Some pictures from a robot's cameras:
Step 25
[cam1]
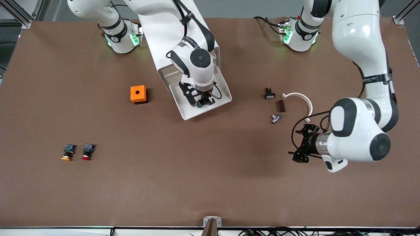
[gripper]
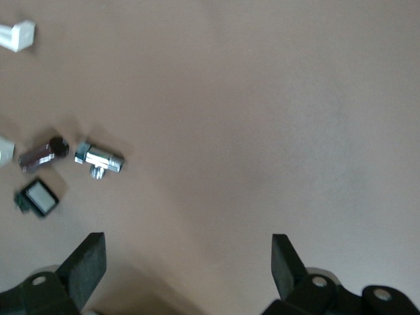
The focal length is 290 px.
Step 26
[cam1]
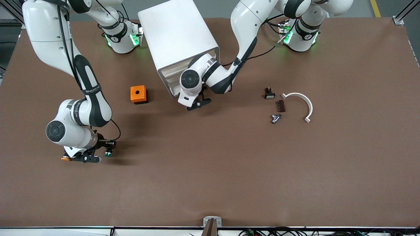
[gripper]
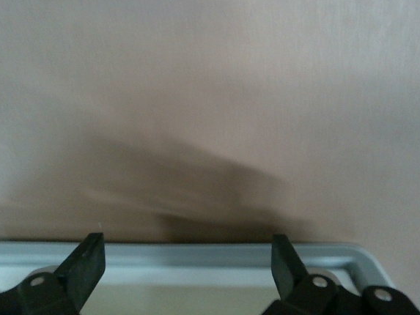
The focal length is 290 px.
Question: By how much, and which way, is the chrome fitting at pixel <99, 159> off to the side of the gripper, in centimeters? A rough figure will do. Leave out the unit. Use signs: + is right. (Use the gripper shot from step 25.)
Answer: -12

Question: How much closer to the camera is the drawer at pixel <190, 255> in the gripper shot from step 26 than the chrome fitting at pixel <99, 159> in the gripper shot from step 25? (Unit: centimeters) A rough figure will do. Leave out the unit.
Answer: 17

